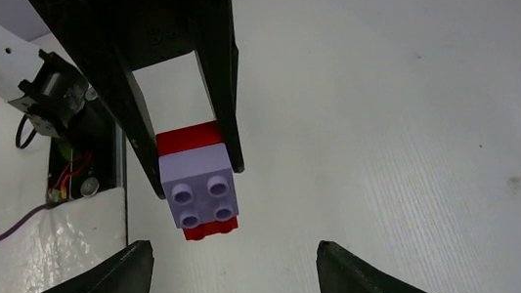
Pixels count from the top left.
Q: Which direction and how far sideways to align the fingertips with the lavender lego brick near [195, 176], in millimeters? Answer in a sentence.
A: Centering the tool tip on the lavender lego brick near [195, 176] calls for a sideways translation of 16 millimeters left.
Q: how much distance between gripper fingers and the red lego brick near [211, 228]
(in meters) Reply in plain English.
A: Straight-line range from the fingertips to the red lego brick near [211, 228]: 0.055 meters.
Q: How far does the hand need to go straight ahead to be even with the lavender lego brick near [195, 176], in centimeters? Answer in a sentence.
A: Counting only the direction the gripper points, the lavender lego brick near [195, 176] is ahead of the jaw tips by 3.4 centimeters.
